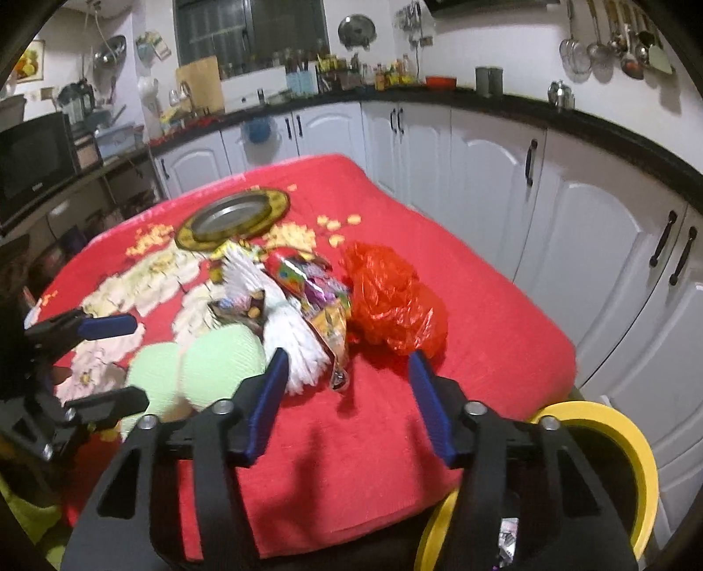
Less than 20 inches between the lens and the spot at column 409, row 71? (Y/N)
N.
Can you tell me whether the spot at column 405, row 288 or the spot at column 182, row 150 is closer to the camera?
The spot at column 405, row 288.
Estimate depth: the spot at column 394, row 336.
Approx. 6.5 inches.
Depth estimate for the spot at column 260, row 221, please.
Approx. 14.3 inches.
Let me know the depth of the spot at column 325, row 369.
Approx. 7.0 inches.
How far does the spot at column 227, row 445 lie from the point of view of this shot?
Approx. 2.4 inches.
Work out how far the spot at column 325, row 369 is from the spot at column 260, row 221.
Approx. 10.4 inches.
